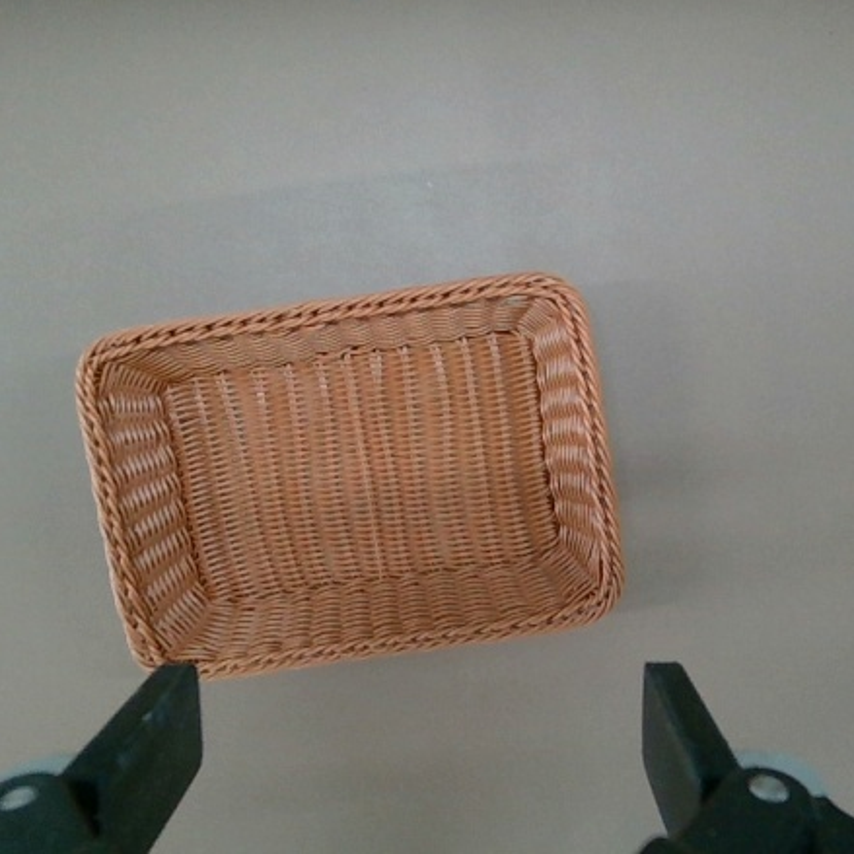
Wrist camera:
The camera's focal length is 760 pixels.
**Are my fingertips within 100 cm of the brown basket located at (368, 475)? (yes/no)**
Yes

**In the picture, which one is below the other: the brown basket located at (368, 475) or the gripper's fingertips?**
The gripper's fingertips

